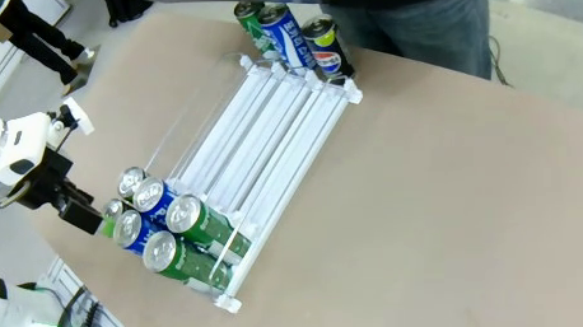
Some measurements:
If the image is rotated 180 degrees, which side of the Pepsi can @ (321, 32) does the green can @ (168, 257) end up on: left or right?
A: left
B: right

B

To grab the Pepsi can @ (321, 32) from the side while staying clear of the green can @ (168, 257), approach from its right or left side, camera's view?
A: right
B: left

A

